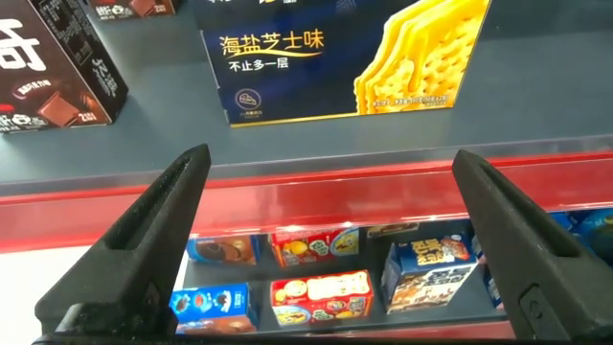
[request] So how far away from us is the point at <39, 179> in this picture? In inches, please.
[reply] roughly 7.8 inches
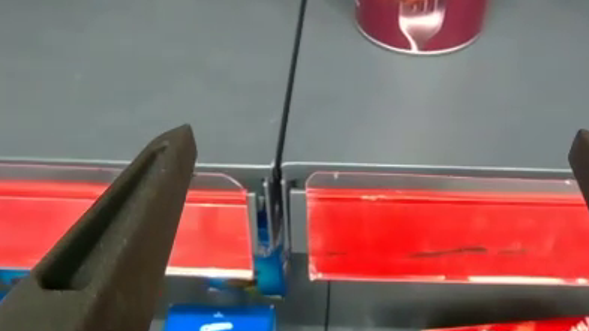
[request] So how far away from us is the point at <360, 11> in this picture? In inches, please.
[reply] roughly 10.0 inches
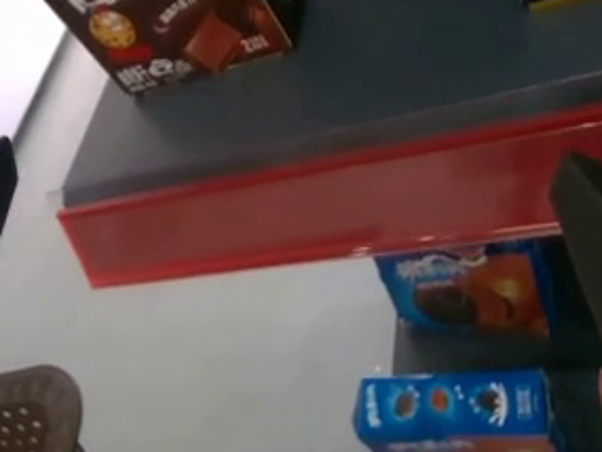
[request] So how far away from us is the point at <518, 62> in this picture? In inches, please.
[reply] roughly 9.0 inches
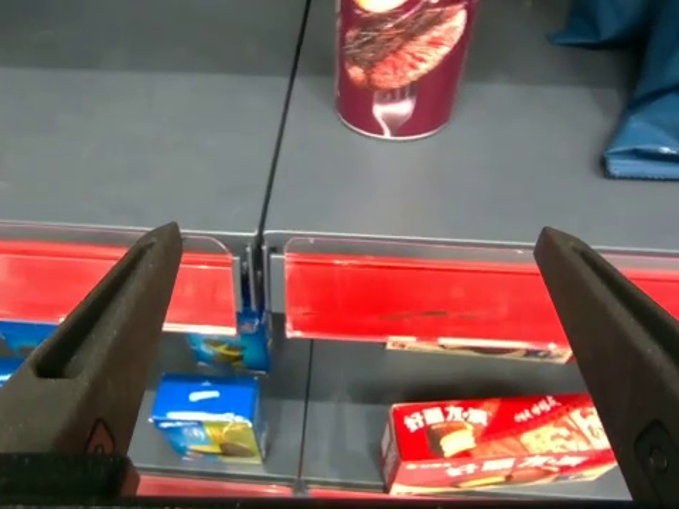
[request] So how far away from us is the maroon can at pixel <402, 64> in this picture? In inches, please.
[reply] roughly 9.1 inches
